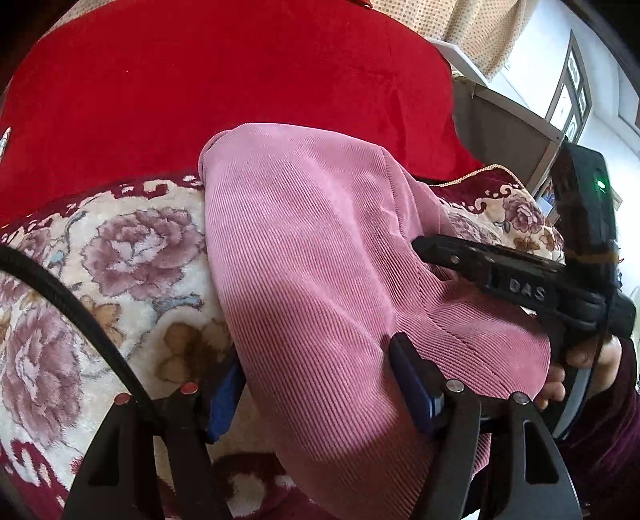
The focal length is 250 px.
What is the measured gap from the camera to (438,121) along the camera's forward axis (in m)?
0.55

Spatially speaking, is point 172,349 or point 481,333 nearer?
point 481,333

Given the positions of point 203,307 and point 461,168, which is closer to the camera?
point 203,307

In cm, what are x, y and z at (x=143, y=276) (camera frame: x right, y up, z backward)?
(-14.8, -0.1, -16.9)

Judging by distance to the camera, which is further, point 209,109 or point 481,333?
point 209,109

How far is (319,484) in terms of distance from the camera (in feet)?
0.23

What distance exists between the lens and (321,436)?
77 mm

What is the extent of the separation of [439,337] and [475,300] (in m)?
0.04

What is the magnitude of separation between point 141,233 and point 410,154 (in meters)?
0.55

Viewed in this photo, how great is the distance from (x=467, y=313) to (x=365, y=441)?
0.10 m

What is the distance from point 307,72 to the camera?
0.36m

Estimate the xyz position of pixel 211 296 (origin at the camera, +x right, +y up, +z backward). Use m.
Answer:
(-0.083, -0.017, -0.178)

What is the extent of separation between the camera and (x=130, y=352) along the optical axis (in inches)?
4.90

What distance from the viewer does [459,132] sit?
670mm

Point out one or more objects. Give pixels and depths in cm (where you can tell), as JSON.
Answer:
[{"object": "floral blanket", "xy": [120, 259], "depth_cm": 16.7}, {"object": "black cable", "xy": [60, 291]}, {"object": "pink corduroy garment", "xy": [320, 247], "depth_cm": 12.4}]

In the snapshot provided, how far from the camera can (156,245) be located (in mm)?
193

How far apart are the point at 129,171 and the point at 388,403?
432 mm

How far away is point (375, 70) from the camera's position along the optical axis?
41.2 centimetres
